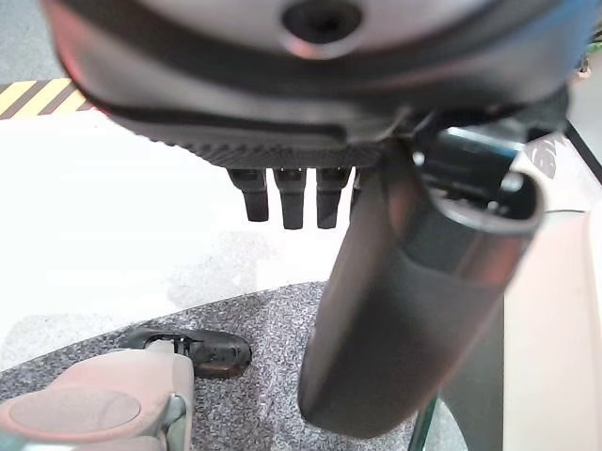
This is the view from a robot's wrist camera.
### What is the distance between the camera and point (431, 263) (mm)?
approximately 66 mm

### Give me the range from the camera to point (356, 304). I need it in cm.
approximately 8.4 cm

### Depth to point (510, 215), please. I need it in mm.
approximately 63 mm

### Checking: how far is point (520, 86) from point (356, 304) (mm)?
approximately 64 mm

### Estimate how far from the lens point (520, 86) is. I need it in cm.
approximately 5.5 cm

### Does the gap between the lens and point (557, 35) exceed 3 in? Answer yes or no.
no

